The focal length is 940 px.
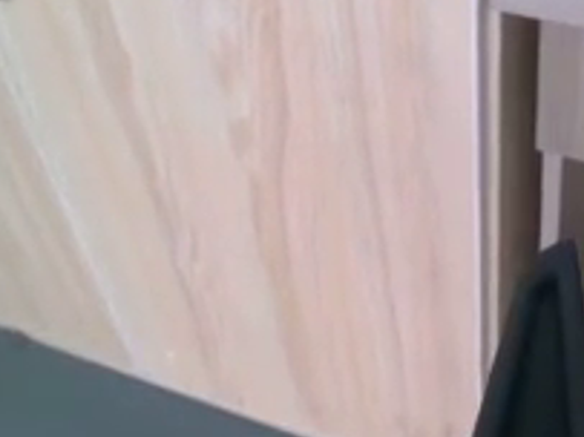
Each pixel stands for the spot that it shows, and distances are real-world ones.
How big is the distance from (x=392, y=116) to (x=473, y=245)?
13.2 centimetres

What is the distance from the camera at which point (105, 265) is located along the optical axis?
3.463ft

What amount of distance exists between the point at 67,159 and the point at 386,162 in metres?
0.343

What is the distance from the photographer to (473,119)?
27.12 inches

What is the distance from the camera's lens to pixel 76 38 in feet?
2.748

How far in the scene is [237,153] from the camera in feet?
2.745

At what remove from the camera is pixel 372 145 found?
0.752 meters

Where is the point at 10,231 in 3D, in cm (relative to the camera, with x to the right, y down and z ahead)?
(-29.1, 1.9, 109.8)

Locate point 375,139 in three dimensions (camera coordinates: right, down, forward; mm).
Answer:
(68, -60, 749)

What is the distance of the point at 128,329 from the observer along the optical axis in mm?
1126

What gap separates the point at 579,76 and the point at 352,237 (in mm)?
272

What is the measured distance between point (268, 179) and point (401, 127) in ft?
0.508

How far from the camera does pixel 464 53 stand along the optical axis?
0.657 metres

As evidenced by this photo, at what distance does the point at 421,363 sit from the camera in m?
0.914

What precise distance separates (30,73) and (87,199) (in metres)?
0.142

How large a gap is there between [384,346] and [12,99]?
15.95 inches

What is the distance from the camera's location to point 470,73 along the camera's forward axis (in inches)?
26.15

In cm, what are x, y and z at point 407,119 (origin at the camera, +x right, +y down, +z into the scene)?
(8.9, -7.3, 72.0)
